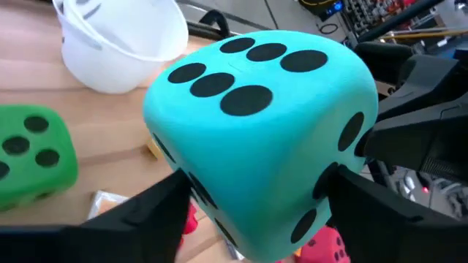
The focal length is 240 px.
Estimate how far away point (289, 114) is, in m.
0.076
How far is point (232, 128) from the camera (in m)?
0.076
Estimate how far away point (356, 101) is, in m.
0.086
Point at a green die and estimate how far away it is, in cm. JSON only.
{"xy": [29, 158], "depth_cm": 19.4}
